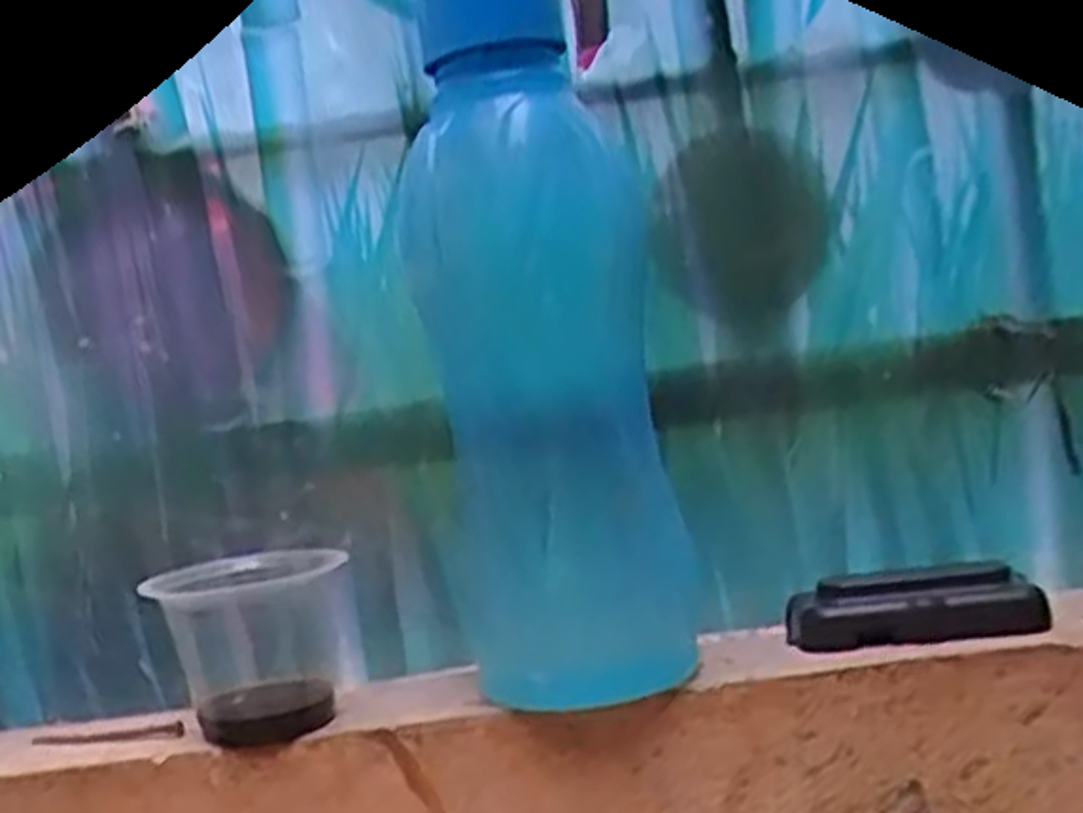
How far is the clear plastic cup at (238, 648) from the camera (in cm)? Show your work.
Edge pixels: (137, 593), (353, 593)
Real size ≈ 9.7 cm
Size in the image = 353 - 137 = 216 px
Focal length ≈ 1200 px
Distance from the camera = focal length * real size / size in the image = 1200 * 9.7 / 216 = 53.9 cm
